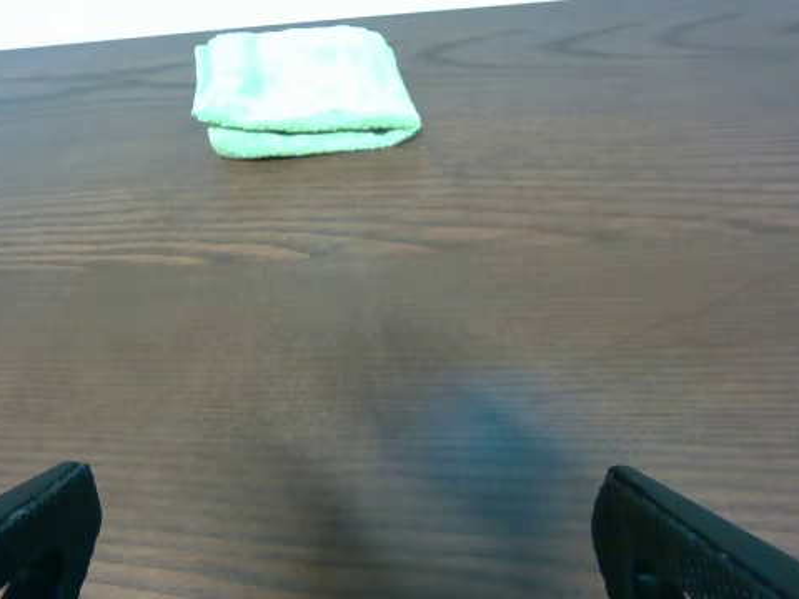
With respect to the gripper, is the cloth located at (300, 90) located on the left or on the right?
Going by the photo, left.
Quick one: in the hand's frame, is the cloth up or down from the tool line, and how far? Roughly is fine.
Looks like 0.04 meters up.
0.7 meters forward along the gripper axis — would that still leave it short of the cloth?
no
